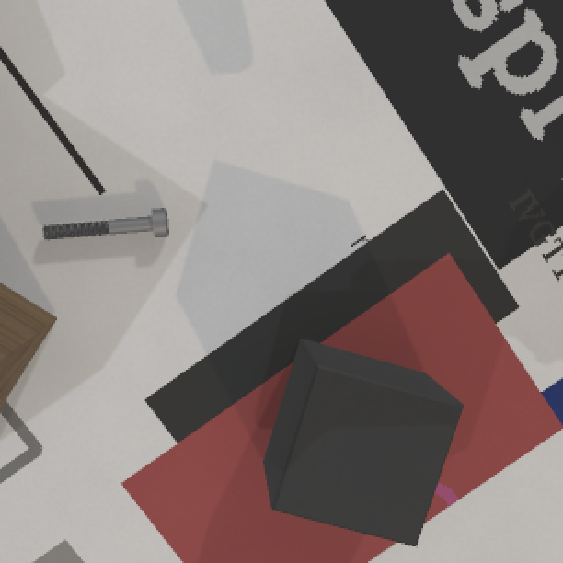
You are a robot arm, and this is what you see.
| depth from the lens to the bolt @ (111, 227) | 15.8 cm. |
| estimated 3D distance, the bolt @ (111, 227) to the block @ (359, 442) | 6.4 cm. |
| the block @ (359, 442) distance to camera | 14.2 cm. |
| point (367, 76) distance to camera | 16.3 cm. |
